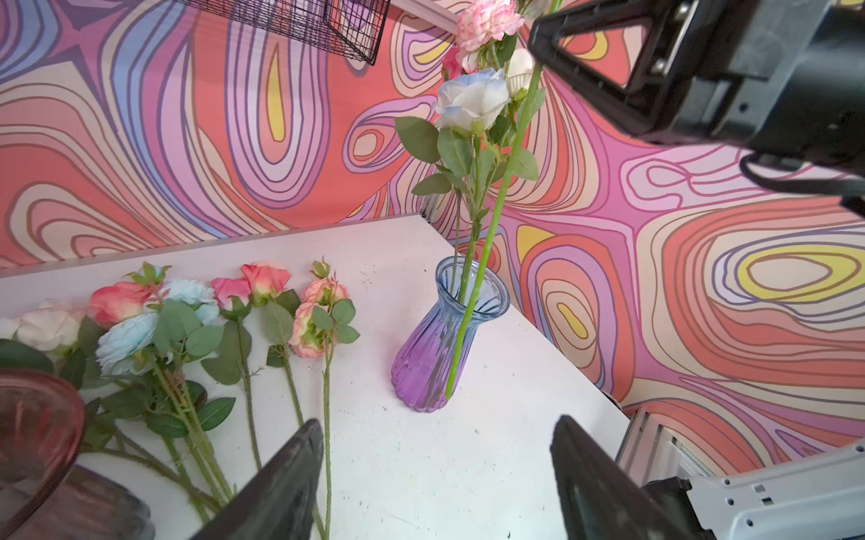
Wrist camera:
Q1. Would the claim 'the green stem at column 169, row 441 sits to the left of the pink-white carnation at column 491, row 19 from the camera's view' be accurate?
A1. yes

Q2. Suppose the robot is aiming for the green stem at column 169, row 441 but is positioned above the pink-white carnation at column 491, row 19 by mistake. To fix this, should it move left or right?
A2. left

